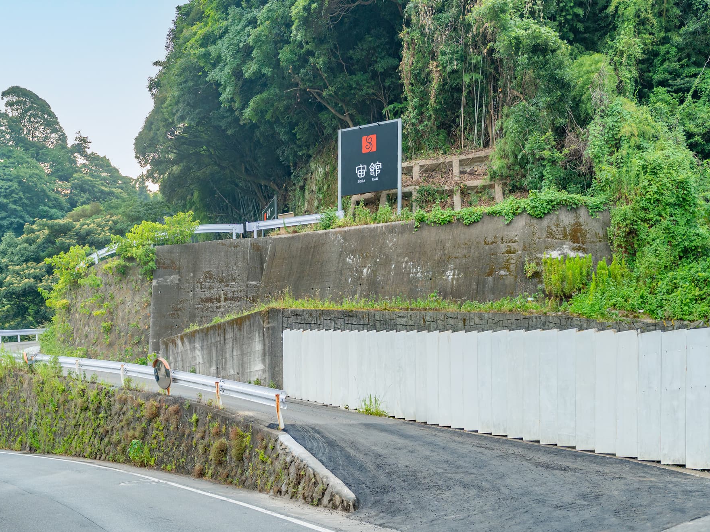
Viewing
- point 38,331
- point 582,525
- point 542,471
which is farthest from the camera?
point 38,331

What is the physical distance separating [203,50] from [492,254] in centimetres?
2019

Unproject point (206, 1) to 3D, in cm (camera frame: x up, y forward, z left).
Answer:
(1381, 3347, 774)

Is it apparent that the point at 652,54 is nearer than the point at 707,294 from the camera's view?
No

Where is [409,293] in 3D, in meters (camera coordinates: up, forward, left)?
(-0.76, 18.09, -1.52)

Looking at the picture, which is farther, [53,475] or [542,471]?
[53,475]

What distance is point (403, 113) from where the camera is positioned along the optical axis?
27.0 m

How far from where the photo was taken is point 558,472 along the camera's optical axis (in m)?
8.43

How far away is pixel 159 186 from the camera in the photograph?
40631 millimetres

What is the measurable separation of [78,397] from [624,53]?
18.7 meters

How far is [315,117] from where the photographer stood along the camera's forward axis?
31.9 m

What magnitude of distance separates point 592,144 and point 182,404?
1269 cm

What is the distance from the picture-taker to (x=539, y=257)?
1615 centimetres

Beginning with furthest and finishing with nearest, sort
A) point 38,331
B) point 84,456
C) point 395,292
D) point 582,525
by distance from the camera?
1. point 38,331
2. point 395,292
3. point 84,456
4. point 582,525

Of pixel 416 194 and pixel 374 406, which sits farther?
pixel 416 194

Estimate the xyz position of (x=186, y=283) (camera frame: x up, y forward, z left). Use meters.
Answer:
(-0.66, 23.58, 6.20)

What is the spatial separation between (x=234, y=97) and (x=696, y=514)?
27.3m

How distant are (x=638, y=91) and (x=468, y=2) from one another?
21.3ft

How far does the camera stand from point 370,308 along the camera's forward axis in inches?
633

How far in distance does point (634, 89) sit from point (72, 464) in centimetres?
1937

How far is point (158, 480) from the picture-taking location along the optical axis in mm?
10869

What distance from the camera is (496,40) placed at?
826 inches

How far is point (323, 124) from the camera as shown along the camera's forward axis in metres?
31.6
